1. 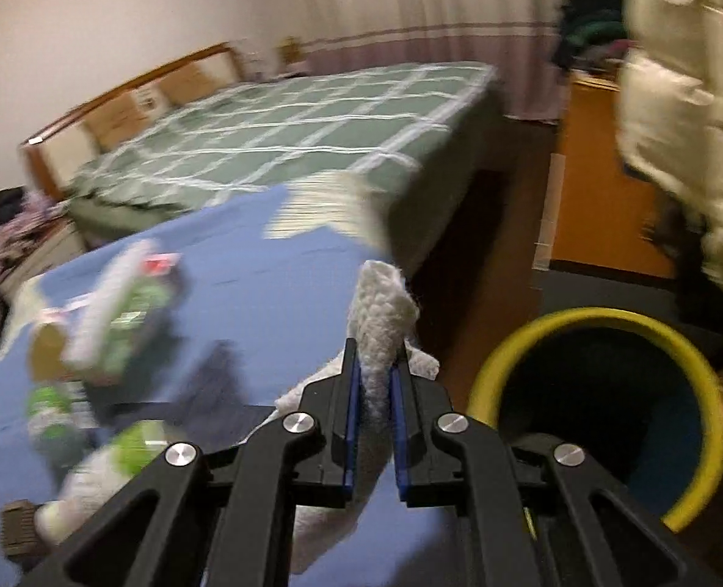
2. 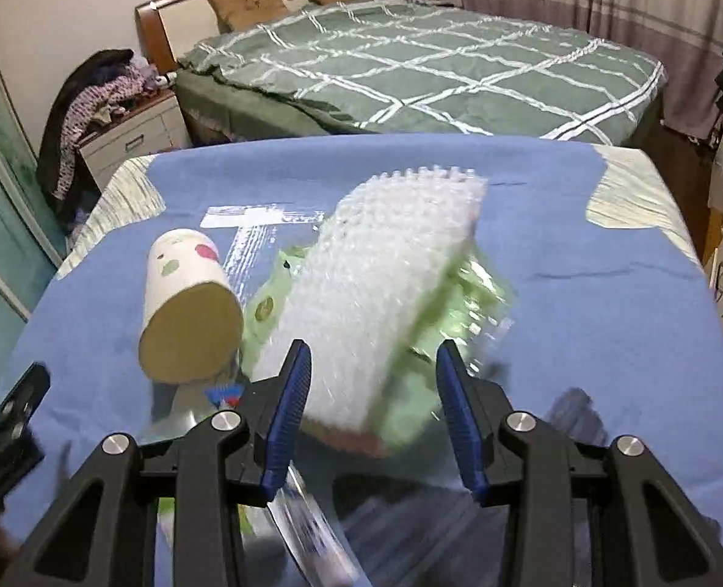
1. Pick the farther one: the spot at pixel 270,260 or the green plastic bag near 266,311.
the spot at pixel 270,260
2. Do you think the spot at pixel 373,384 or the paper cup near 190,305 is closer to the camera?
the spot at pixel 373,384
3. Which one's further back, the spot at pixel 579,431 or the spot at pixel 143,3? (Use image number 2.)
the spot at pixel 143,3
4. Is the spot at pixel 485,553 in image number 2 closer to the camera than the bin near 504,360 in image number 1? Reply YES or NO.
YES
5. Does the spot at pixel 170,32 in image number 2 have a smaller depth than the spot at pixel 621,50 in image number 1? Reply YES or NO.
NO
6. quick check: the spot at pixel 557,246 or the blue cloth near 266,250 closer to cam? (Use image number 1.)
the blue cloth near 266,250
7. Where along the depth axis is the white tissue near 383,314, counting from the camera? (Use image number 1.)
114 mm
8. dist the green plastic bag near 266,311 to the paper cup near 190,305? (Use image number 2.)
43 mm
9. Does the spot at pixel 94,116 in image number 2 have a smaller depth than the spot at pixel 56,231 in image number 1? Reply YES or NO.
YES
